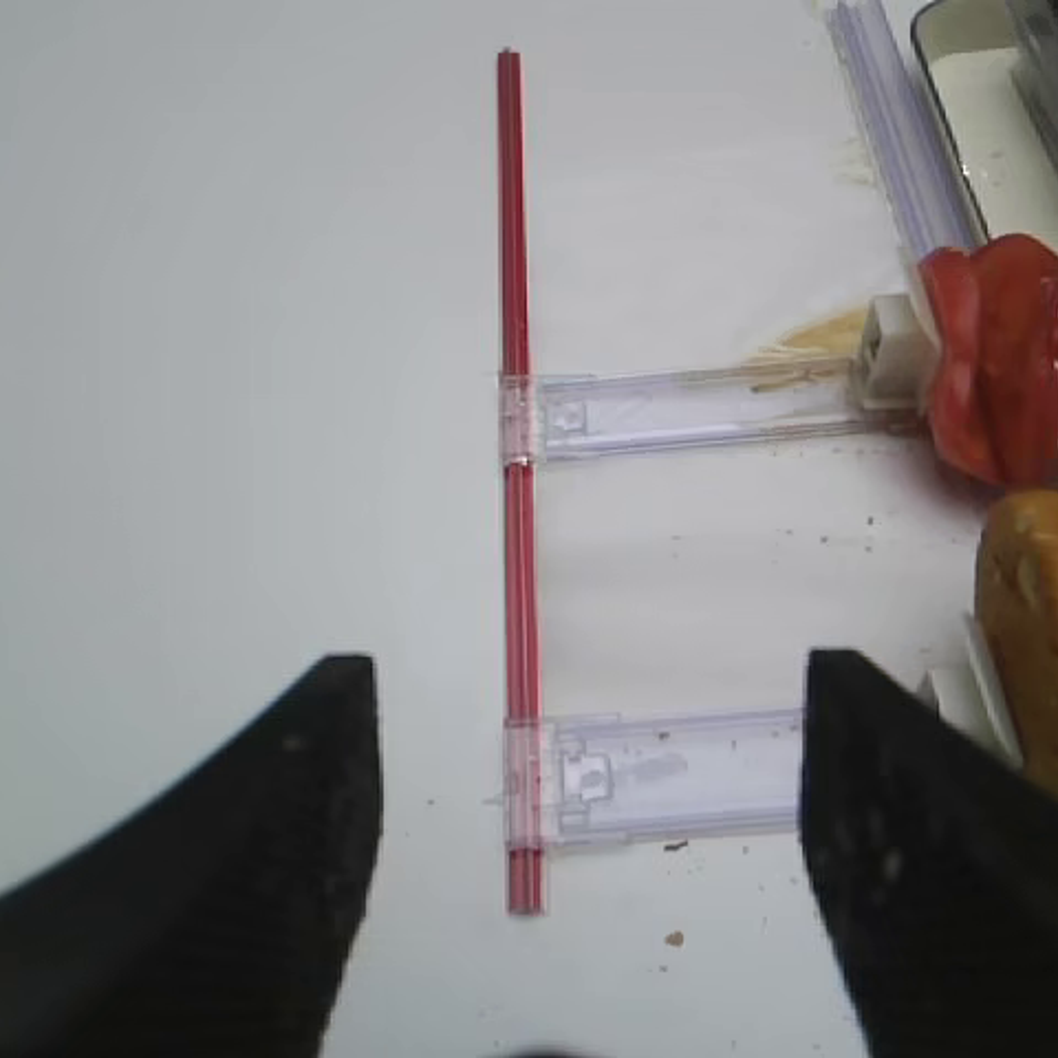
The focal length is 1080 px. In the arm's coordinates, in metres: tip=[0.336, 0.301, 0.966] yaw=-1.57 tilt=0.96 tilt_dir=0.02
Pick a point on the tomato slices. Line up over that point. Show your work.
Tomato slices: at (995, 360)
Where the gripper would land: (611, 1010)
Offset right in the picture ≈ 0.131 m
Offset up in the picture ≈ 0.182 m
Picture right, in the arm's axes = (cos(yaw), sin(yaw)) = (cos(-1.57), sin(-1.57)) = (0.001, -1.000)
Picture up, in the arm's axes = (-sin(yaw), cos(yaw)) = (1.000, 0.001)
Move = offset right · picture right + offset up · picture up = 0.131 · (0.001, -1.000) + 0.182 · (1.000, 0.001) = (0.182, -0.131) m
New position = tip + move = (0.336, 0.301) + (0.182, -0.131) = (0.518, 0.170) m
Distance to move = √(0.182² + (-0.131)²) = 0.224 m
Lined up before the move (within 0.02 m)? 0.224 ≥ 0.02, so no
